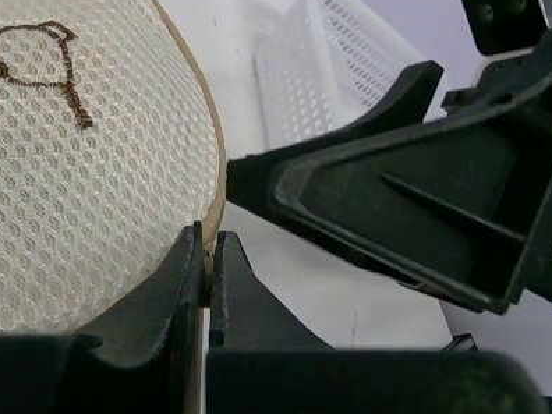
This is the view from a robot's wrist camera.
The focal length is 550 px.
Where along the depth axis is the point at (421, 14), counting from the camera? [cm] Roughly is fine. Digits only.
77

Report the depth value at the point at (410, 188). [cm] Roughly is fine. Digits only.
17

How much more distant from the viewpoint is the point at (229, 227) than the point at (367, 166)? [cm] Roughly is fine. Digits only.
28

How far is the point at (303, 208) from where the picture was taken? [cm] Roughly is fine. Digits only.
16

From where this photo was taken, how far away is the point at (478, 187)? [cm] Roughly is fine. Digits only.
18

